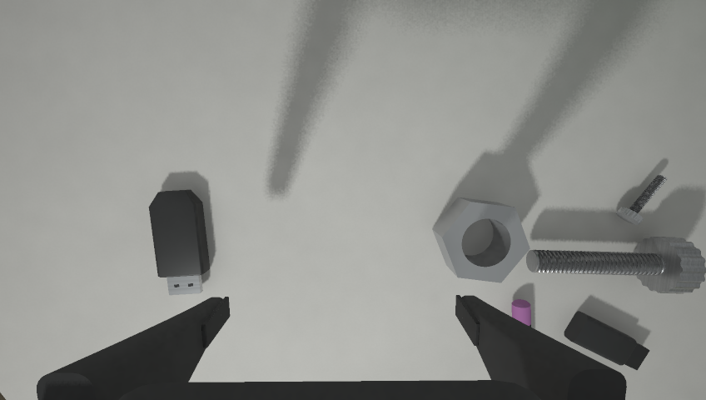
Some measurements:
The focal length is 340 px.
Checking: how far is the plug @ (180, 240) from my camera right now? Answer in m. 0.147 m.
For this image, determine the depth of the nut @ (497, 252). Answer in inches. 5.9 in.
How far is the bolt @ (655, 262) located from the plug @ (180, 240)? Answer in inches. 7.9 in.
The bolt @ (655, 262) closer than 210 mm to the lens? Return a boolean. True
